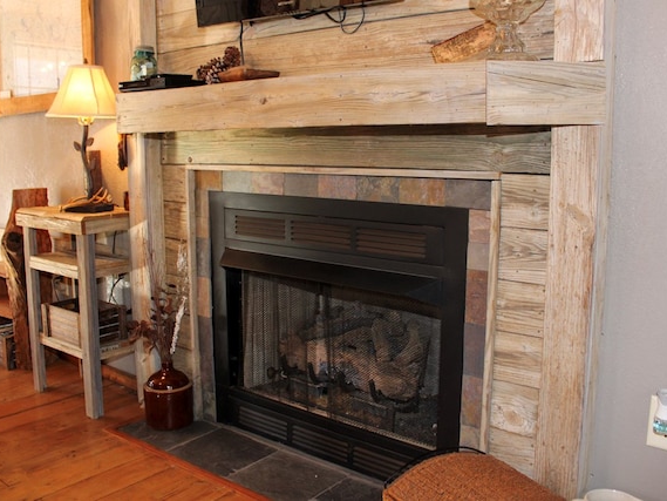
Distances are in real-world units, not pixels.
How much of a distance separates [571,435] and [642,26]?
1.03 meters

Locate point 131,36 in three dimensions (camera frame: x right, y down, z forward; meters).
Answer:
(-0.81, -0.86, 2.71)

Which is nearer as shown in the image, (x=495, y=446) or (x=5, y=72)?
(x=495, y=446)

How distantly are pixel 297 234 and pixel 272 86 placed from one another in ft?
2.09

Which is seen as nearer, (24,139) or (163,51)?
(163,51)

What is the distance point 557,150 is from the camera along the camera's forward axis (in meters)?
1.67

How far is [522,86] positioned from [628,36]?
0.34 metres

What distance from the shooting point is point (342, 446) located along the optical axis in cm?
239

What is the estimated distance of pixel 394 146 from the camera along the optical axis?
2.03 m

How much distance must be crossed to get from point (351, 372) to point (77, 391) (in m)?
1.54

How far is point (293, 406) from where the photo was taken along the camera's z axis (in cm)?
255

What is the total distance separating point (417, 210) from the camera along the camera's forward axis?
6.63ft

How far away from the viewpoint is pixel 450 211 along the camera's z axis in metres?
1.96

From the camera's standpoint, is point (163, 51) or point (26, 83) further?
point (26, 83)

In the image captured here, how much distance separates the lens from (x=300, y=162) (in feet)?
7.51

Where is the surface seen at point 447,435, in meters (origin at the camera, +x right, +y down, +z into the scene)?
(0.35, 0.57, 2.07)

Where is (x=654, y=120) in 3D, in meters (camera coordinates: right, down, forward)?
(0.77, -0.31, 1.60)

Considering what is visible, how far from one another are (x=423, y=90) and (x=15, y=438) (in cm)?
218

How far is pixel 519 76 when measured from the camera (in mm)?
1507

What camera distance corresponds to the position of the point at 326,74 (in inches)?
69.0

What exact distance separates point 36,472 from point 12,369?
1251 millimetres

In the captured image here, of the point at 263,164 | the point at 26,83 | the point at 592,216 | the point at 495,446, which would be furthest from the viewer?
the point at 26,83

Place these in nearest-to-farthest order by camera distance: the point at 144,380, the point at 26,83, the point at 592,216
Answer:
the point at 592,216 < the point at 144,380 < the point at 26,83
